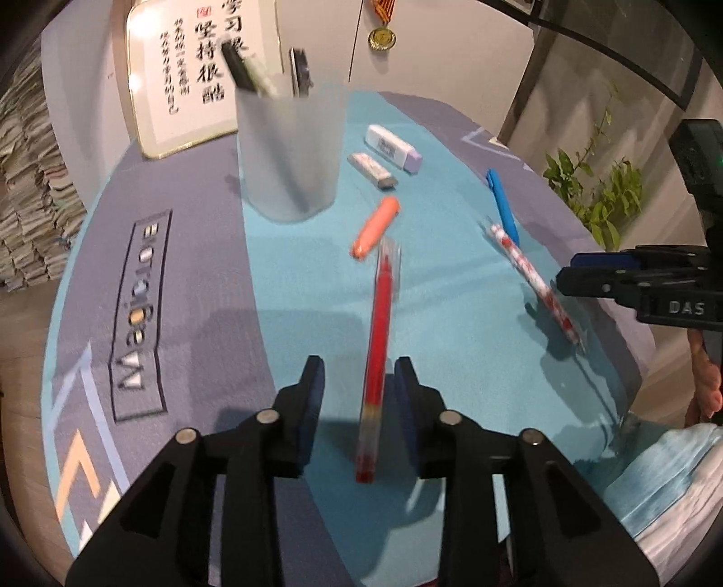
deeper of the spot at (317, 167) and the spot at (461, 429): spot at (317, 167)
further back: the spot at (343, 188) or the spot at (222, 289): spot at (343, 188)
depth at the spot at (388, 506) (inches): 3.9
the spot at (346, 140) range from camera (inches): 10.9
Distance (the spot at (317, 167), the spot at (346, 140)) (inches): 5.6
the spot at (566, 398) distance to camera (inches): 5.6
